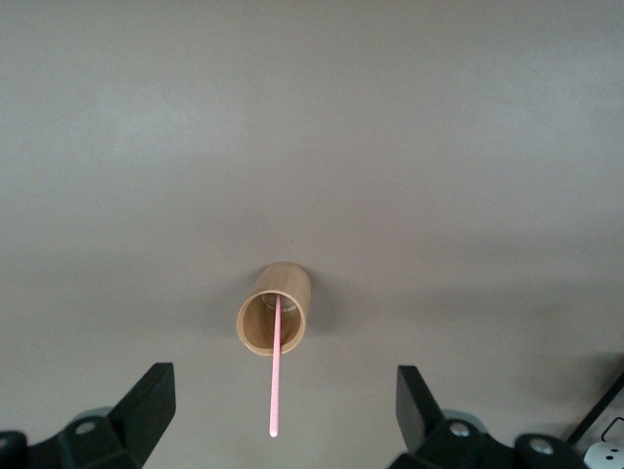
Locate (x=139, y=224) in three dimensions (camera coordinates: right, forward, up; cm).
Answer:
(-25.0, 54.8, 1.4)

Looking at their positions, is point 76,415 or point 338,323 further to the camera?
point 76,415

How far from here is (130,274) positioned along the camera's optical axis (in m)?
0.563

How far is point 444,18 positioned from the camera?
1.563 feet

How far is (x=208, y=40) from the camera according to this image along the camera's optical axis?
49.8cm

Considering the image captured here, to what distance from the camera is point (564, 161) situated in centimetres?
49.8

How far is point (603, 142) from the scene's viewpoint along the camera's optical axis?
491 millimetres

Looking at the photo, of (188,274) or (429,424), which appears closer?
(429,424)

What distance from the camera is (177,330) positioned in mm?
575

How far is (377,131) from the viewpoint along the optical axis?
1.659 ft

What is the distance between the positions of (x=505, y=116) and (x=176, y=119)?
0.440m

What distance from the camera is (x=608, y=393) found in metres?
0.550

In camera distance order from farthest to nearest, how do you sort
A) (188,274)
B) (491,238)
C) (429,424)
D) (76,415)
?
(76,415) > (188,274) > (491,238) > (429,424)

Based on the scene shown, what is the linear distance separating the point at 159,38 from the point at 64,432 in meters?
0.522

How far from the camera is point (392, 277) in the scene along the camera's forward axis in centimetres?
54.1

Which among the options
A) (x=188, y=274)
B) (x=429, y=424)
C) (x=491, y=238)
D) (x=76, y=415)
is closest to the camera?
(x=429, y=424)

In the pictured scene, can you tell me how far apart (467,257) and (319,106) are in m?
0.292

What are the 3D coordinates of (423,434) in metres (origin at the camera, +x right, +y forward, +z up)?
(0.034, 0.113, -0.060)

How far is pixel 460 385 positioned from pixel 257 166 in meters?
0.440

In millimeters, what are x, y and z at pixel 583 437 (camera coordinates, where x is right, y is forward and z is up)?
(405, 557, -303)

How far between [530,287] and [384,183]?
0.840ft

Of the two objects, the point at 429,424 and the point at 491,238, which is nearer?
the point at 429,424
